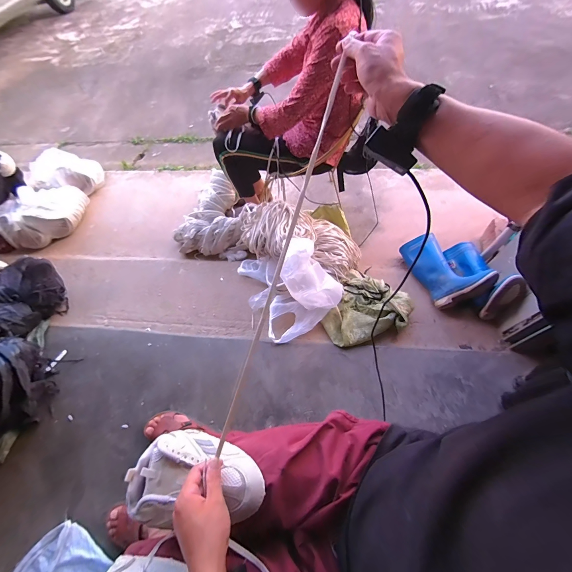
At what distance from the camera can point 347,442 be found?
0.466 meters

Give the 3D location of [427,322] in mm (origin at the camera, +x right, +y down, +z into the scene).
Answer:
(534, 136, 1020)

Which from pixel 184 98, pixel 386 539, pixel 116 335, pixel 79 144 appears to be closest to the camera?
pixel 386 539

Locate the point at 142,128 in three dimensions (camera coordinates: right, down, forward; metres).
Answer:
(-1.092, -1.198, 2.046)

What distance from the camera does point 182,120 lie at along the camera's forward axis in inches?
81.08

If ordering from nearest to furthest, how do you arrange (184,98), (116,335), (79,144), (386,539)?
1. (386,539)
2. (116,335)
3. (79,144)
4. (184,98)

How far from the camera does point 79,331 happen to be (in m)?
1.083

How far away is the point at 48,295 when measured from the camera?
1.091 metres

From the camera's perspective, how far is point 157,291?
119.9 centimetres

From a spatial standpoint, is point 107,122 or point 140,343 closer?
point 140,343

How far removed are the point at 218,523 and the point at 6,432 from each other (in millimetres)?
935

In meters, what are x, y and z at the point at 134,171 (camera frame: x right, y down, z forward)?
(-0.953, -0.720, 1.696)

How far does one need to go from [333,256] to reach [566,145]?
86.0 cm

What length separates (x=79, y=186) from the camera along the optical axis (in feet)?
4.916

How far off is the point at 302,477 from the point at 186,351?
0.716m

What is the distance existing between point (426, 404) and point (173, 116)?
248.1 cm

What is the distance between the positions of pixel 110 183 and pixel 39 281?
0.827m

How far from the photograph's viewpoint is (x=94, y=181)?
157.6 cm

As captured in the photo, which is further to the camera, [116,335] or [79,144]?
[79,144]

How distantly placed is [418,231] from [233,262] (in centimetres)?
95.8

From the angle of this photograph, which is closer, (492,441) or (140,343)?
(492,441)

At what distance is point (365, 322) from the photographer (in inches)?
39.31

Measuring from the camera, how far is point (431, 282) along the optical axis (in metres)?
1.064
